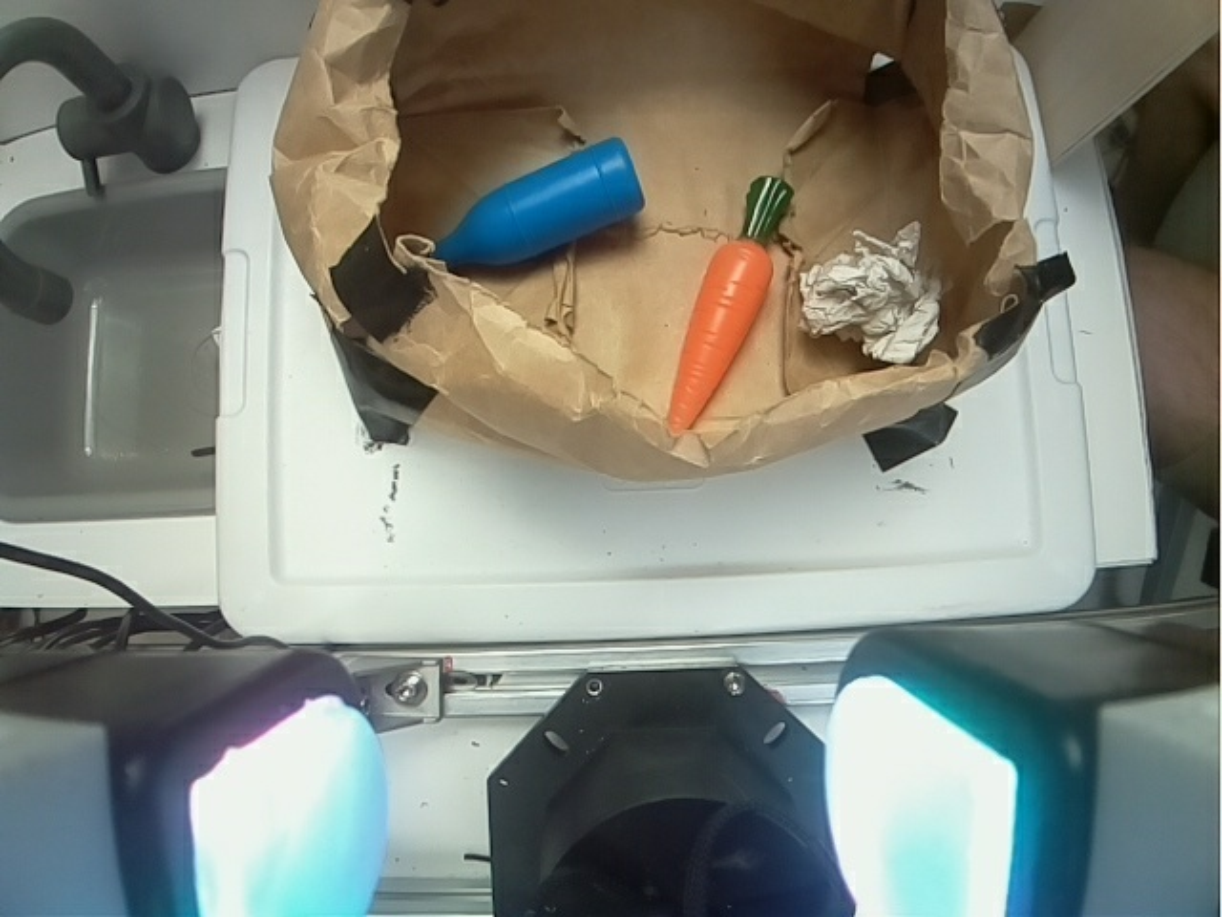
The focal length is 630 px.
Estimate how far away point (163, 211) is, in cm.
31.8
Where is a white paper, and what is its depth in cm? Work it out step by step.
Location: (871, 297)
Edges: (802, 309), (939, 287)
Span in pixels = √((939 − 802)² + (309 − 287)²) = 139 px
Real span ≈ 5.5 cm
Depth = focal length × real span / span in pixels = 630 × 5.5 / 139 = 24.9 cm
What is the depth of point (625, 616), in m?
0.282
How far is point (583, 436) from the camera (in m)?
0.176
